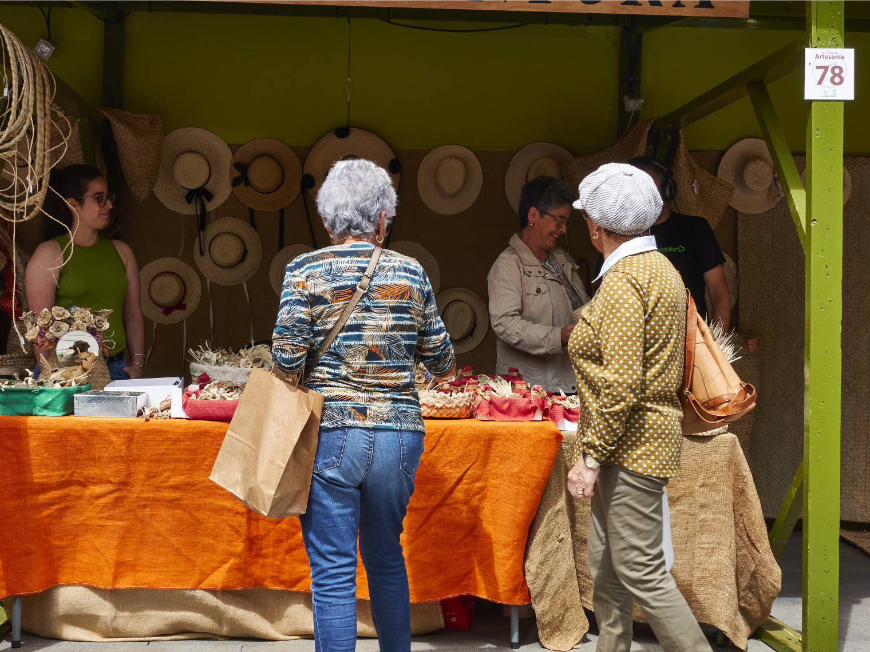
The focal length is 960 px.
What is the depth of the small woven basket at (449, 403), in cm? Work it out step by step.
Opposite edges: (419, 402), (472, 403)
Real size ≈ 20.5 cm
Size in the image = √((472 - 419)² + (403 - 402)²) = 53 px
Depth = focal length · real size / size in the image = 960 · 20.5 / 53 = 371.3 cm
